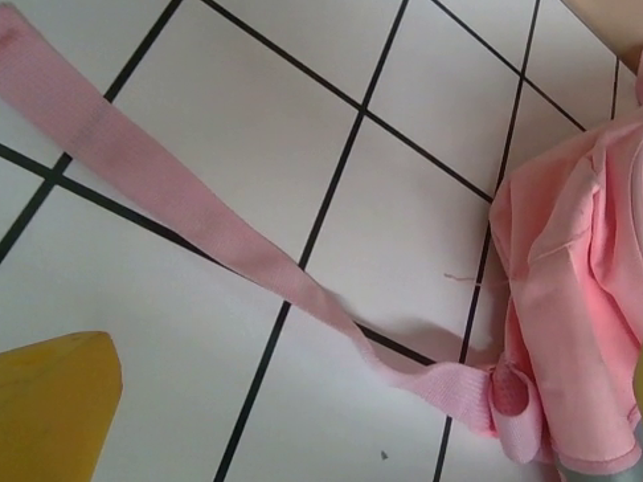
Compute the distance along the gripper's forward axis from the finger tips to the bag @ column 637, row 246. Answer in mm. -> Approx. 108 millimetres
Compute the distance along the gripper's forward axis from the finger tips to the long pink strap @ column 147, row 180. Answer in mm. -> Approx. 107 millimetres
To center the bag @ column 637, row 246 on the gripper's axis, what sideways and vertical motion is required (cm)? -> 10.7 centimetres to the right; 5.0 centimetres down
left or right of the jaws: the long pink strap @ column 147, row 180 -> Left
